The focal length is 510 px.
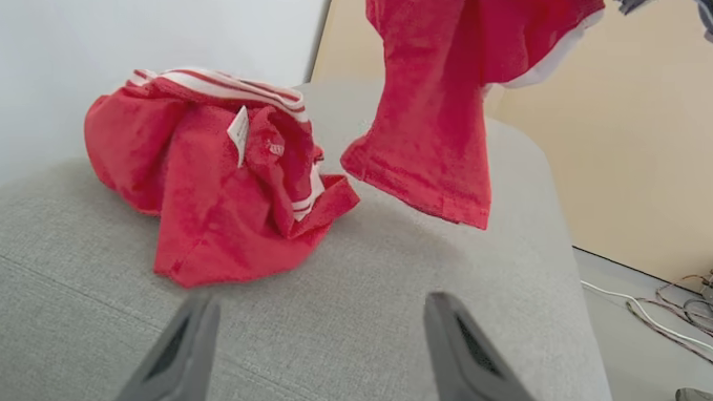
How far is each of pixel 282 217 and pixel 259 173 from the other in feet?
0.14

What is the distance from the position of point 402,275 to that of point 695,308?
4.481 feet

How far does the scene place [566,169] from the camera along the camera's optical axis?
1.47 m

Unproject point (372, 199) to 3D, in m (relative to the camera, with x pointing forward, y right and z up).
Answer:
(0.499, 0.015, 0.000)

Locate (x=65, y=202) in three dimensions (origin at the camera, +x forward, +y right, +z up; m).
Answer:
(0.379, -0.225, 0.000)

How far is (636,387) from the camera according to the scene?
3.317 ft

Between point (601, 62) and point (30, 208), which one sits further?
point (601, 62)

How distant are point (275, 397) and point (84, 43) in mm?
633

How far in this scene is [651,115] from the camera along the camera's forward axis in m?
1.39

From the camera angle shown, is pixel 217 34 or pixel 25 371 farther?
pixel 217 34

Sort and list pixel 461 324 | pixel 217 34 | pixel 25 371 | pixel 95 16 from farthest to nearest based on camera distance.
pixel 217 34 > pixel 95 16 > pixel 25 371 > pixel 461 324

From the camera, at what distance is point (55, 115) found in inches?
27.81

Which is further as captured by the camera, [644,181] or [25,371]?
[644,181]

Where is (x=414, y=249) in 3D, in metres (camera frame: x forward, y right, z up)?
(0.445, 0.049, -0.042)

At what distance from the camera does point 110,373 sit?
1.006 feet

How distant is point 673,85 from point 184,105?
1.37m

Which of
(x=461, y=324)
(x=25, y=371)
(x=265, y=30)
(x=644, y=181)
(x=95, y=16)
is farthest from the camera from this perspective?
(x=644, y=181)

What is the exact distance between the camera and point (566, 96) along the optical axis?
4.648ft

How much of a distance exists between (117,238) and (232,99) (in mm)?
131

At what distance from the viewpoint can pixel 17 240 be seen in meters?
0.34

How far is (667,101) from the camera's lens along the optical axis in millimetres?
1375

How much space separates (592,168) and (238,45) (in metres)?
0.98

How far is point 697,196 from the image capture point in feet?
4.69
